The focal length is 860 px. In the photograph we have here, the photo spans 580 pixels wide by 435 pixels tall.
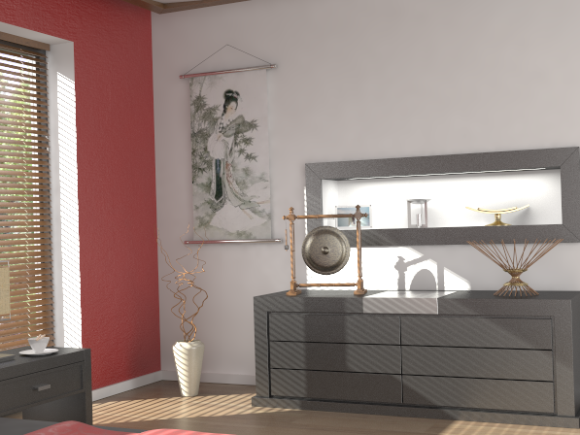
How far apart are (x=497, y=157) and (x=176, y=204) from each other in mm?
2122

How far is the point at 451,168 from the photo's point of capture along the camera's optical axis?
191 inches

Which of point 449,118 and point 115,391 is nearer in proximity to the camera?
point 449,118

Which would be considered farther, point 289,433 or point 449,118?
point 449,118

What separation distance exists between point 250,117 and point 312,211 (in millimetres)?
726

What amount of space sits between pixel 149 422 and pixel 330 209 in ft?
5.65

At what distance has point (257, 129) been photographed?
5.39 m

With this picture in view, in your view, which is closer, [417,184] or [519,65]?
[519,65]

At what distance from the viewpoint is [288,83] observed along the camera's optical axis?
17.4 feet

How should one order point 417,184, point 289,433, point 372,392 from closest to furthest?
point 289,433 < point 372,392 < point 417,184

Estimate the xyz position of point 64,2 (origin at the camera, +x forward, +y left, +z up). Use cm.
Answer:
(496, 129, 124)

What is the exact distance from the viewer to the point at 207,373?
555 cm

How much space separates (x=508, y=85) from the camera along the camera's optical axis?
15.5 ft

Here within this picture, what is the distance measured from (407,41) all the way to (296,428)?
2290mm

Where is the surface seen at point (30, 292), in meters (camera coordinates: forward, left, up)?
(4.88, 1.46, -0.42)

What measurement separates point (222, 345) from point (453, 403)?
174 centimetres

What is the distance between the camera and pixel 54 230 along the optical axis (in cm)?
508

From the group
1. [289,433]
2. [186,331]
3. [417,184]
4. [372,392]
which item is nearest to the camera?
[289,433]

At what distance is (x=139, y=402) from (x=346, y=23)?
8.33 feet

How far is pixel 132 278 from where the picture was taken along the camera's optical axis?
547cm

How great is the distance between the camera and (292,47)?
5299 millimetres

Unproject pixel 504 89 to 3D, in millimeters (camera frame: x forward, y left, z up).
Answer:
(4748, -1187, 706)

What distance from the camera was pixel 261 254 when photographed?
17.7ft
